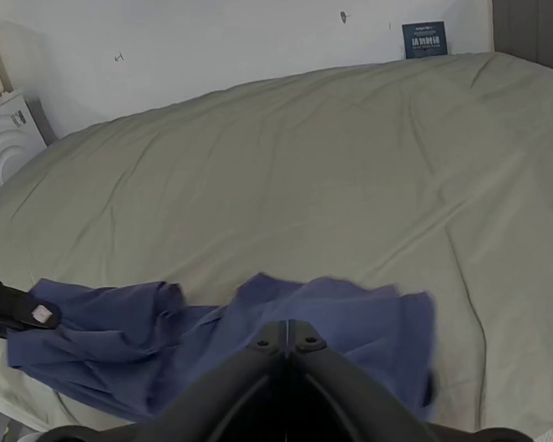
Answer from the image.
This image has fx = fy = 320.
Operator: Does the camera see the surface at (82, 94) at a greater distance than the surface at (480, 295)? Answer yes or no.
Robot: yes
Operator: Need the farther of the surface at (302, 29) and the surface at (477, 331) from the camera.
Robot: surface at (302, 29)
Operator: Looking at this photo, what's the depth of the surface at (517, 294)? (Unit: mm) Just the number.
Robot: 253
